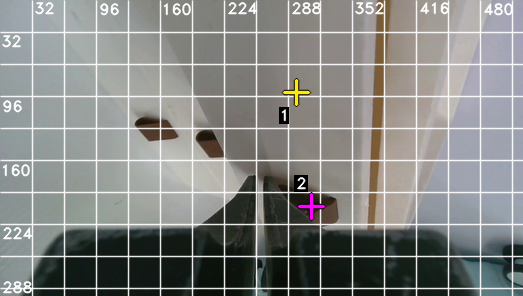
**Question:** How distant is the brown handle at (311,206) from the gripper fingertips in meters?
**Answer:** around 0.03m

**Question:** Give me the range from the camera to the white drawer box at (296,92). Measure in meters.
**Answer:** around 0.11m

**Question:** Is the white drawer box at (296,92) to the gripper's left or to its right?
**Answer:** right

